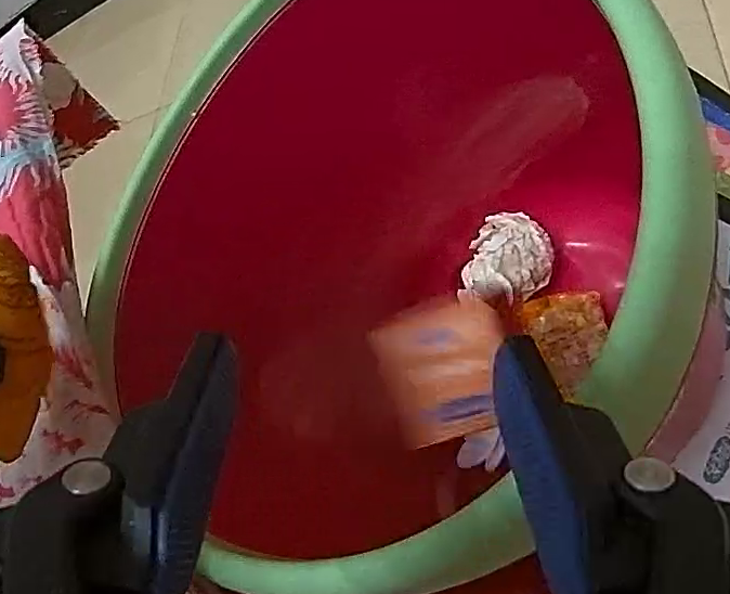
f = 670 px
the spot at (383, 557) camera distance: 16 centimetres
the spot at (498, 113) depth: 33 centimetres
camera depth of the spot at (644, 293): 14 centimetres
